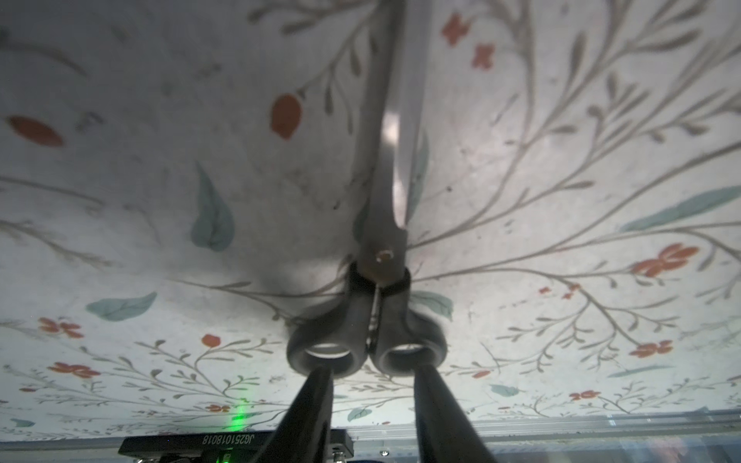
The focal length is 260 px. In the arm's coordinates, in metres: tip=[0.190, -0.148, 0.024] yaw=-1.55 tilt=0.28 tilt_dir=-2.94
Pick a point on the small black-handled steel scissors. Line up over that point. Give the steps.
Small black-handled steel scissors: at (382, 315)
Spot straight below the gripper: (369, 360)
Offset right in the picture ~ 0.004 m
Offset up in the picture ~ 0.024 m
Picture right, in the arm's axes = (cos(yaw), sin(yaw)) = (cos(-1.55), sin(-1.55)) = (0.021, -1.000)
Picture up, in the arm's axes = (-sin(yaw), cos(yaw)) = (1.000, 0.021)
Move = offset right * picture right + offset up * picture up = 0.004 * (0.021, -1.000) + 0.024 * (1.000, 0.021) = (0.024, -0.003) m
New position = tip + move = (0.190, -0.148) + (0.024, -0.003) = (0.214, -0.151) m
Distance to move = sqrt(0.024**2 + (-0.003)**2) = 0.024 m
Already lined up (within 0.02 m)? 0.024 >= 0.02, so no
